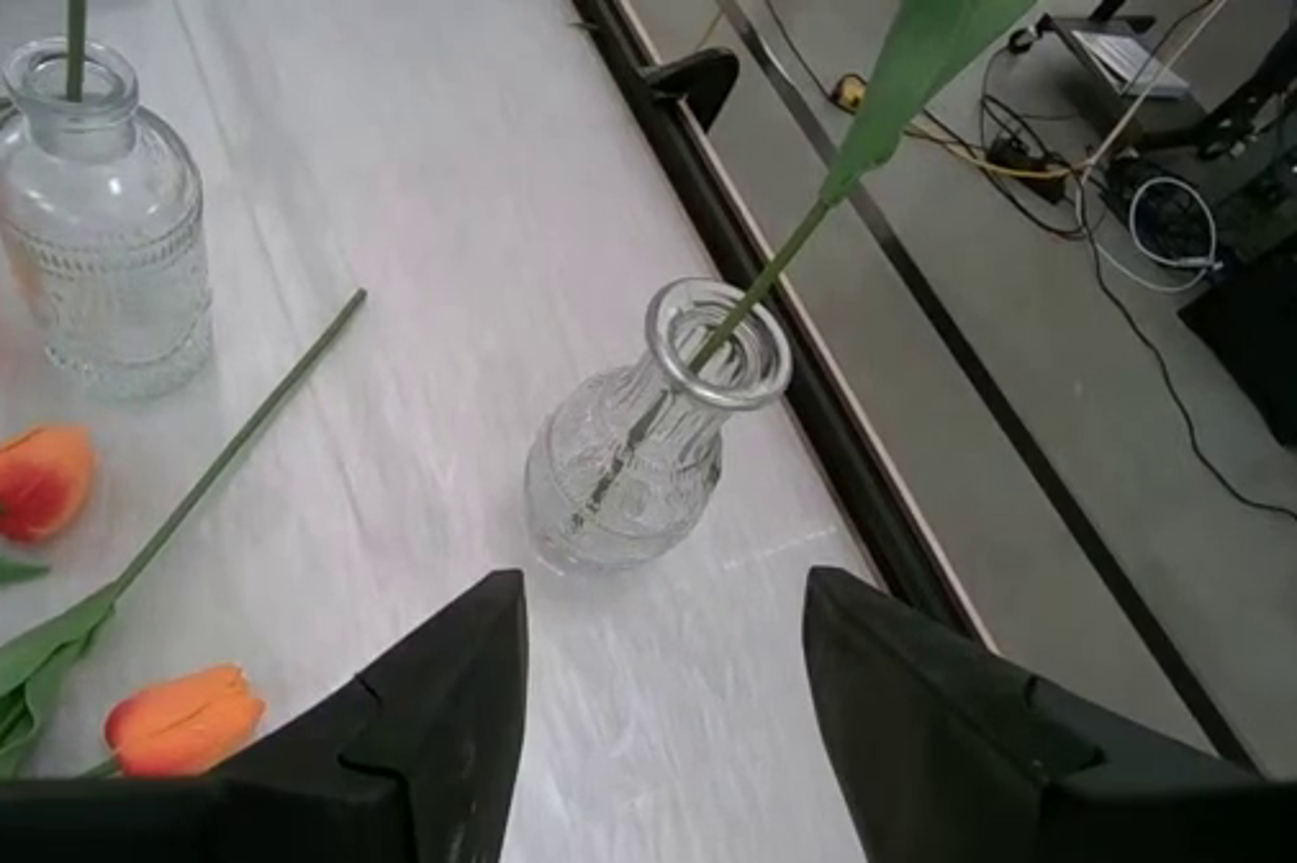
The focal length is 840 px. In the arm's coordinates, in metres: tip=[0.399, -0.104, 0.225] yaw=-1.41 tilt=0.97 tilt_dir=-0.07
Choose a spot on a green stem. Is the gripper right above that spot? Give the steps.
Green stem: at (330, 335)
Spot straight below the gripper: (425, 853)
Offset right in the picture ≈ -0.066 m
Offset up in the picture ≈ 0.206 m
Picture right, in the arm's axes = (cos(yaw), sin(yaw)) = (cos(-1.41), sin(-1.41)) = (0.160, -0.987)
Picture up, in the arm's axes = (-sin(yaw), cos(yaw)) = (0.987, 0.160)
Move = offset right · picture right + offset up · picture up = -0.066 · (0.160, -0.987) + 0.206 · (0.987, 0.160) = (0.193, 0.098) m
Goal = tip + move = (0.399, -0.104) + (0.193, 0.098) = (0.592, -0.006) m
Distance to move = √(0.193² + 0.098²) = 0.216 m
Lined up (within 0.02 m)? 0.216 ≥ 0.02, so no
